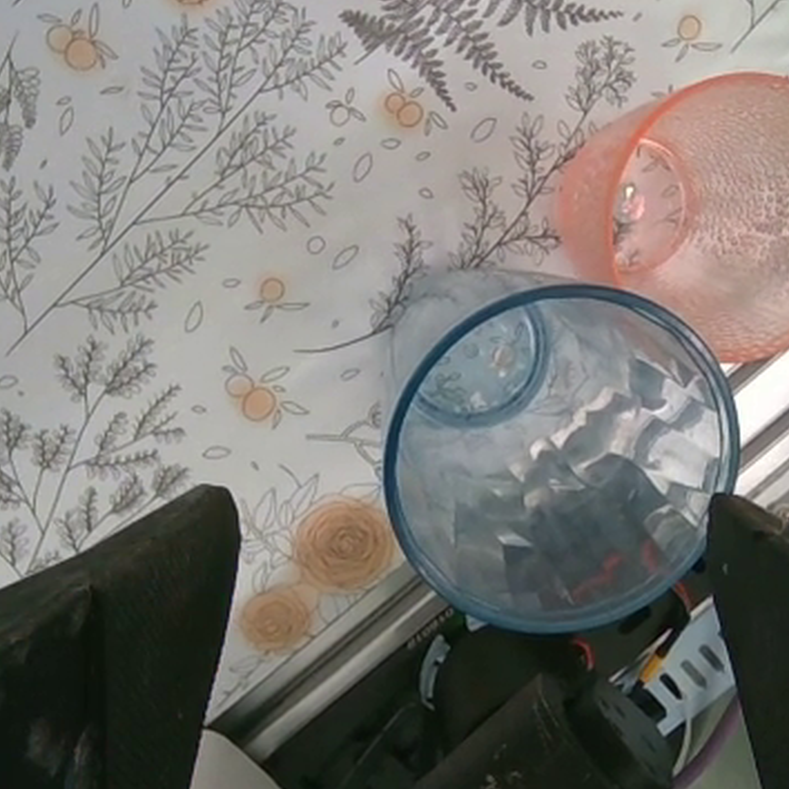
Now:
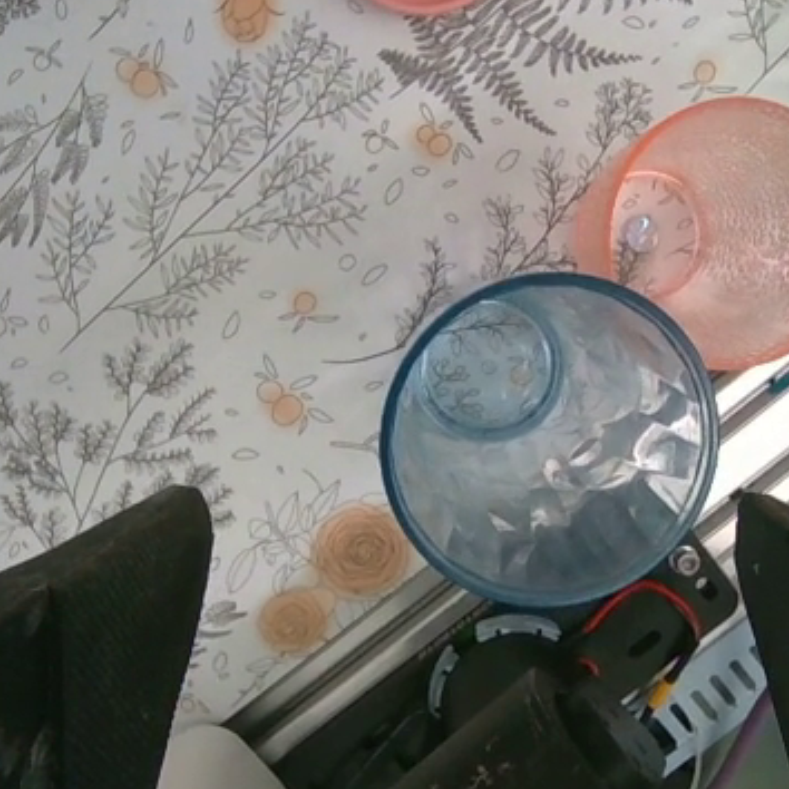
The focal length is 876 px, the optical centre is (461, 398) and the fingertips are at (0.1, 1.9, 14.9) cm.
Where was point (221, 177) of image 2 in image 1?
[173, 157]
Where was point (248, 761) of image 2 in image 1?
[237, 761]
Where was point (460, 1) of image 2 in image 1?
out of view
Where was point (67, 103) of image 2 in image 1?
out of view
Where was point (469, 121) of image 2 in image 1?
[441, 87]
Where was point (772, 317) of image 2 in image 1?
[773, 299]
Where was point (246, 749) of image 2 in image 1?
[234, 749]
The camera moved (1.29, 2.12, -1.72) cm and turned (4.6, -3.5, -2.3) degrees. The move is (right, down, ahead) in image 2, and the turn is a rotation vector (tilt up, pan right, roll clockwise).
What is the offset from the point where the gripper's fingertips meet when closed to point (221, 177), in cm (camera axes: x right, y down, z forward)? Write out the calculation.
In image 1: (173, 157)
Lens distortion: small
Corrected for the turn = (173, 157) rotated by (-4.6, 3.5, 2.3) degrees = (244, 225)
Parallax in y = 225 - 177 = 48 px
Pixels from centre = 225 - 398 = -173 px
Depth = (focal length × move down - pixels from centre × move ahead) / parallax = (876 × 2.12 - (-173) × (-1.72)) / 48 = (1857.12 - 297.56) / 48 = 1559.56 / 48 = 32.5 cm
Right of the camera = (x - centre x) × depth / focal length = (221 - 461) × 32.5 / 876 = -8.9 cm
Down from the camera = (y - centre y) × depth / focal length = (177 - 398) × 32.5 / 876 = -8.2 cm
Offset = (right, down, depth) - fingertips = (-8.9, -8.2, 32.5) - (0.1, 1.9, 14.9) = (-9.0, -10.1, 17.6) cm
Would closing now pinch that exact spot? no
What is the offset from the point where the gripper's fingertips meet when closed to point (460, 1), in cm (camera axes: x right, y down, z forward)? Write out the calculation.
In image 1: out of view, so can't triangulate
Depth by eye ≈ 30.9 cm
Right of the camera = (x - centre x) × depth / focal length = (460 - 461) × 30.9 / 876 = 0.0 cm
Down from the camera = (y - centre y) × depth / focal length = (1 - 398) × 30.9 / 876 = -14.0 cm
Offset = (right, down, depth) - fingertips = (0.0, -14.0, 30.9) - (0.1, 1.9, 14.9) = (-0.1, -15.9, 16.0) cm
Would closing now pinch that exact spot? no
